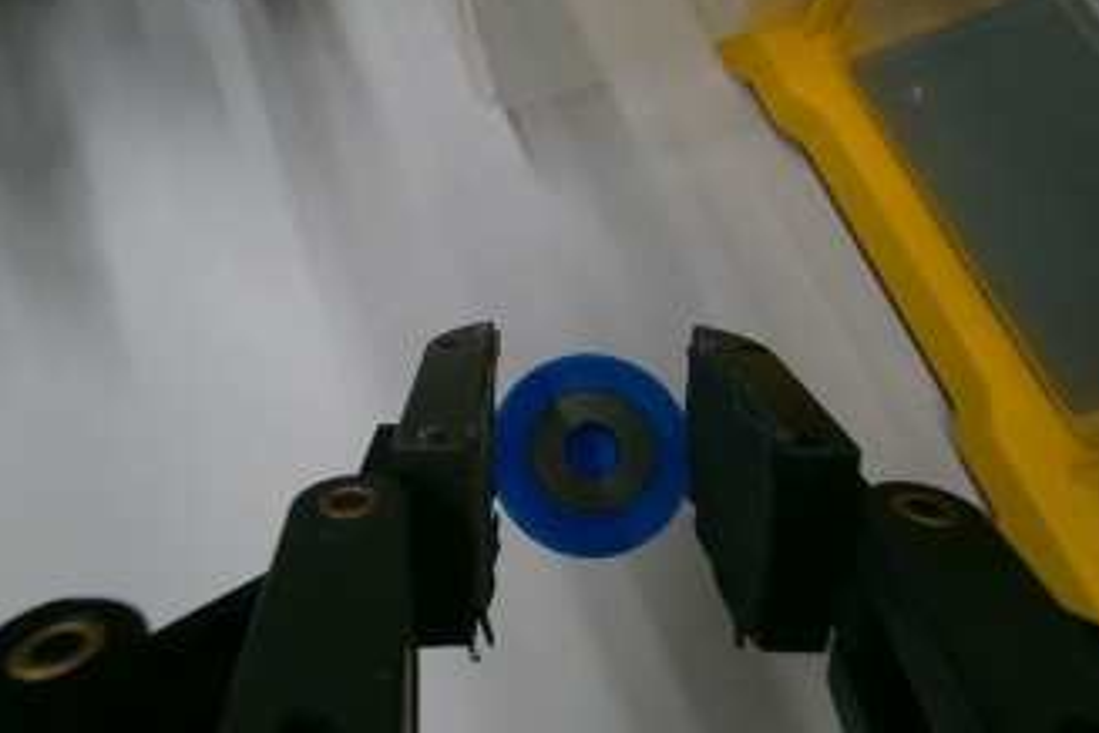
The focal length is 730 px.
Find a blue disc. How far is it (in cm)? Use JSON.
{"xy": [593, 445], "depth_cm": 8.8}
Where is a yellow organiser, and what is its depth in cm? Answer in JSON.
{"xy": [989, 65], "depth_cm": 14.8}
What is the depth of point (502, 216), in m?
0.20
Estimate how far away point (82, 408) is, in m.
0.18
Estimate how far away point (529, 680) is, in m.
0.16
